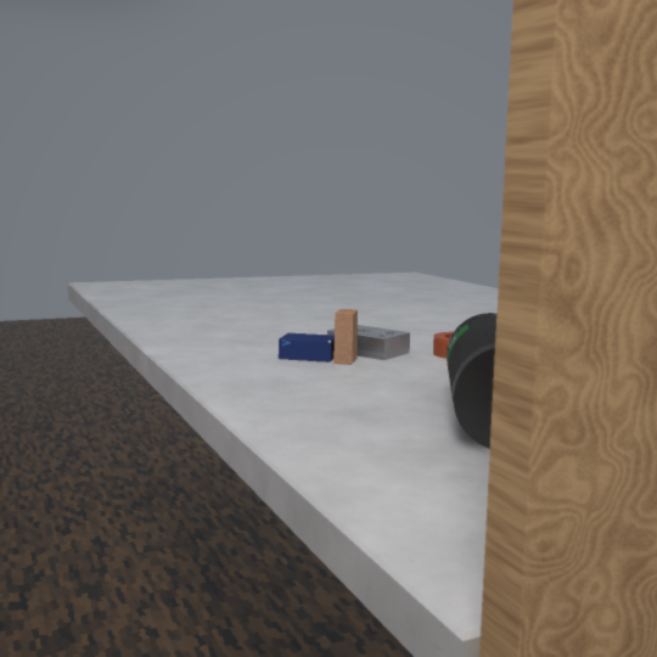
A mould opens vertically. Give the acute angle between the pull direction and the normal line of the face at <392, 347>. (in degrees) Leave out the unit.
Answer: 90
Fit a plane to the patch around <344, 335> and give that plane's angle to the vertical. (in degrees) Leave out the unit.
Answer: 0
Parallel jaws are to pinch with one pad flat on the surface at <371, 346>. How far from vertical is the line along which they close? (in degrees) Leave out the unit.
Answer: 90
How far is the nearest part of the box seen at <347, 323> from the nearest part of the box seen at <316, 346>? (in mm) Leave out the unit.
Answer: 4
